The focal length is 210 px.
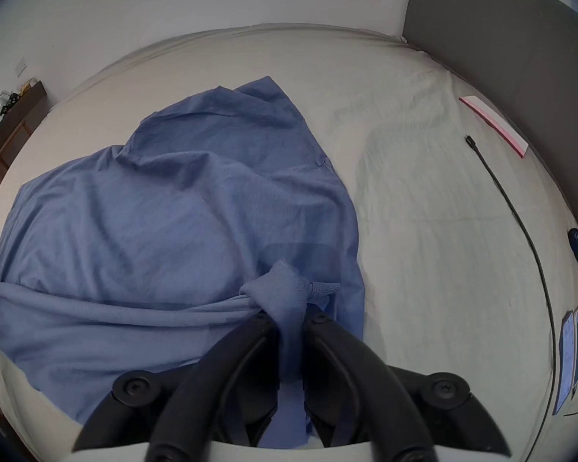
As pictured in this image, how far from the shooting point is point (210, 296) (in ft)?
0.415

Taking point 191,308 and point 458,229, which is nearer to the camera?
point 191,308

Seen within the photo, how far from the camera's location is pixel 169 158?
6.46 inches

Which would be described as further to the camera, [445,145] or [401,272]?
[445,145]

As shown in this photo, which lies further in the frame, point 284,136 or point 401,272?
point 284,136

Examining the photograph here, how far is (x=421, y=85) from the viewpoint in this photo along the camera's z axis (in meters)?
0.315

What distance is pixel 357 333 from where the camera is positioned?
116 millimetres

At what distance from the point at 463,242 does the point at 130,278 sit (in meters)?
0.286

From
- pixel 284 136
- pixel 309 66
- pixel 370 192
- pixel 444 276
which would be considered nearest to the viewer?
pixel 444 276

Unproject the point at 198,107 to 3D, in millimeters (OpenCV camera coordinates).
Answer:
(-101, -134, 188)

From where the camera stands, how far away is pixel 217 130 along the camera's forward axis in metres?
0.191

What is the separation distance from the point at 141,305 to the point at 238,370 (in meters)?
0.111

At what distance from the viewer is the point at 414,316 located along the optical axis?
124mm

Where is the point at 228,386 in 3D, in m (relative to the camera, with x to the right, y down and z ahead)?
(-0.018, 0.048, 0.050)

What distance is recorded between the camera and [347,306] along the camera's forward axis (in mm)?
123

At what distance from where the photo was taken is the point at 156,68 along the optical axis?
1.257 feet

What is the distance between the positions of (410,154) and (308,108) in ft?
0.460

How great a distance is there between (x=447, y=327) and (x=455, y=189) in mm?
149

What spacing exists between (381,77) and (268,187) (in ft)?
1.207

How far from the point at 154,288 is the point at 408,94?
1.482 feet

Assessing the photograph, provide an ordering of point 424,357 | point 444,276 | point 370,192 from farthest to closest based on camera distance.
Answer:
point 370,192 → point 444,276 → point 424,357

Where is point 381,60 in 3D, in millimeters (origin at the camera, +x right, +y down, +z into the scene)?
(240, -441, 378)

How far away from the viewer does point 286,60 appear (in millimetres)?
335
